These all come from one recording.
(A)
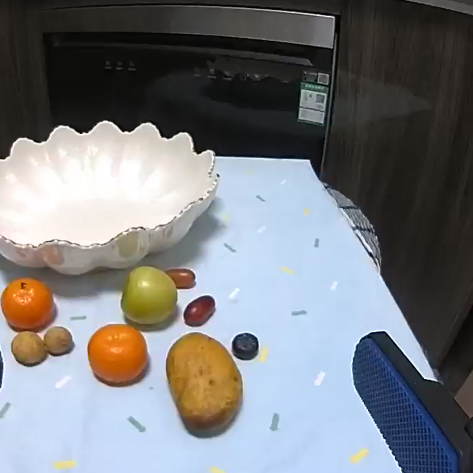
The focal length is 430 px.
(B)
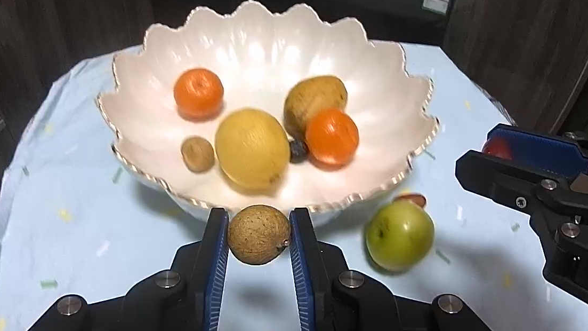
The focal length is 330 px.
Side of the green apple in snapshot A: left.
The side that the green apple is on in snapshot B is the right.
